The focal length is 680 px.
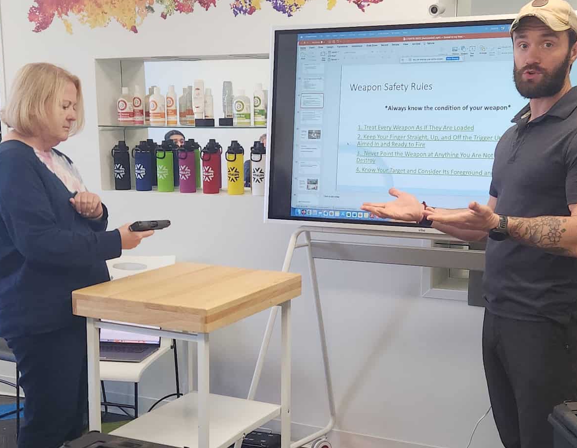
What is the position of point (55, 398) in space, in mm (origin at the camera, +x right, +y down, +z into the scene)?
(-637, 476, 1857)

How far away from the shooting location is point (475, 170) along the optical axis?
2.12m

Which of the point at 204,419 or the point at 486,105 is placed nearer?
the point at 204,419

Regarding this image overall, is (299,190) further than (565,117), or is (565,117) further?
(299,190)

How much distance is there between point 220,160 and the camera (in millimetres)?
2932

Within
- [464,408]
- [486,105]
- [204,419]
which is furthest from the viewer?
[464,408]

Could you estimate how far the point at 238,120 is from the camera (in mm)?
2875

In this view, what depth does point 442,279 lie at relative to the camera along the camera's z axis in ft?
8.93

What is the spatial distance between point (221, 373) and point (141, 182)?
3.05 ft

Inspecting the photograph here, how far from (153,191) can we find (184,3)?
826mm

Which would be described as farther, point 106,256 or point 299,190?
point 299,190

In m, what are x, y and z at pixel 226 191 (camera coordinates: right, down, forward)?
(-0.27, -0.15, 2.99)

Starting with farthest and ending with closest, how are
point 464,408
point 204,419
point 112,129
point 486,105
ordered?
point 112,129, point 464,408, point 486,105, point 204,419

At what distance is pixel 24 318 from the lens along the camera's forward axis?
5.87ft

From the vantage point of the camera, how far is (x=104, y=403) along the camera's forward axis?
322 cm

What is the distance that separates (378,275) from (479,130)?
0.81m

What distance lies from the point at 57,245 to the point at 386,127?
43.6 inches

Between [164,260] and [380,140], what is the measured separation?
1.10 m

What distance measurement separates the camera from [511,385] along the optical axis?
185 cm

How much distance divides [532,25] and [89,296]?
131cm

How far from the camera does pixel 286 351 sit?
1.93m

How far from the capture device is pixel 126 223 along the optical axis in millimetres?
3102

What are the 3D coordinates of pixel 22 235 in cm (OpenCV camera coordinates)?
(-67, 3, 172)
